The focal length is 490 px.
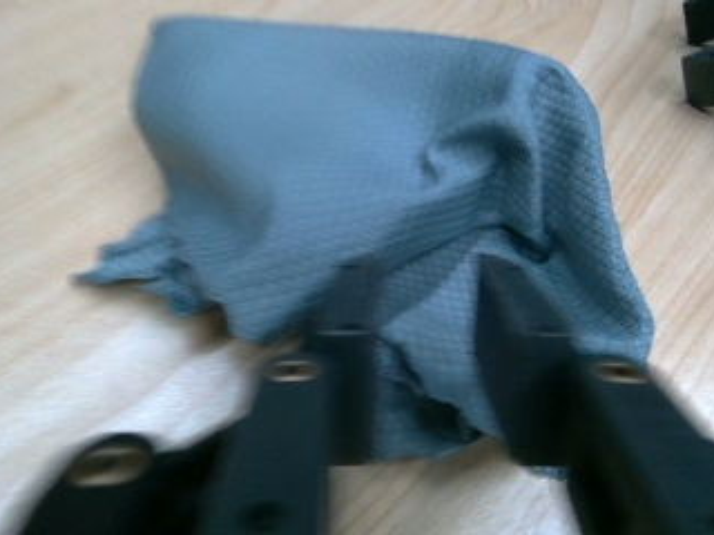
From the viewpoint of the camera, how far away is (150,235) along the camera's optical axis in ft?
0.483

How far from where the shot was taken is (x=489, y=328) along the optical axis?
0.089 meters

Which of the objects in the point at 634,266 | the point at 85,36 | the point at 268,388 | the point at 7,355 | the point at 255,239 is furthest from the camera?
the point at 85,36

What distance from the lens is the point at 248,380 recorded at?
5.07 inches

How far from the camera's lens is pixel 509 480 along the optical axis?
0.395 ft

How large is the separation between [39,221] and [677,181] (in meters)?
0.223

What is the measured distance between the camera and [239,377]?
0.129 meters

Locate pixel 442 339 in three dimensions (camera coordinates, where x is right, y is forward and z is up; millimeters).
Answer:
(19, 108, -16)

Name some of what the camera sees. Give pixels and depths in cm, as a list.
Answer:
- cloth (375, 168): 12.9 cm

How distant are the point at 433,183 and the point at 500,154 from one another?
0.061 ft

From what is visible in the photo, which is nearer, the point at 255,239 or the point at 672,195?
the point at 255,239

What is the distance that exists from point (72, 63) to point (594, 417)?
8.22 inches

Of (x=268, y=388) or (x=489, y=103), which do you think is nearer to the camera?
(x=268, y=388)

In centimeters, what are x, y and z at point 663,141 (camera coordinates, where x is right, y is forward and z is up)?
(12.7, 19.3, 5.2)

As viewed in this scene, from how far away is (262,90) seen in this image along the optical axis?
13.3 cm

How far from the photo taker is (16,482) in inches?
4.44

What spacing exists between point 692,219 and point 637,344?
0.334ft

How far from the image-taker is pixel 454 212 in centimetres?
11.5
